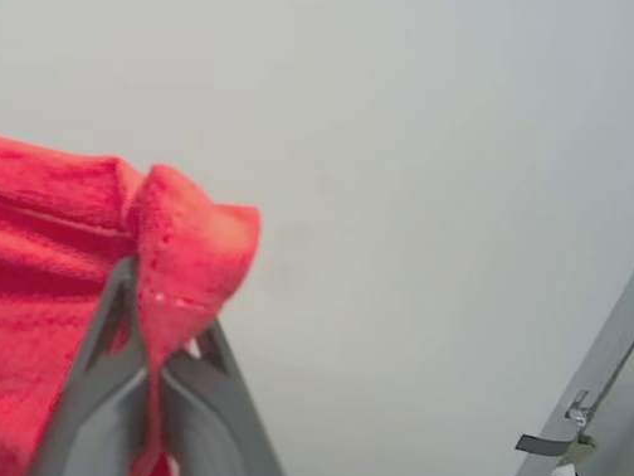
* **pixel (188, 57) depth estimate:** 48.6 cm
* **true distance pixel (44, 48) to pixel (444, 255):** 38.1 cm
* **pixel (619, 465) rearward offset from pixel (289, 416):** 61.8 cm
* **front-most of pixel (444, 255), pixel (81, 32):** Pixel (81, 32)
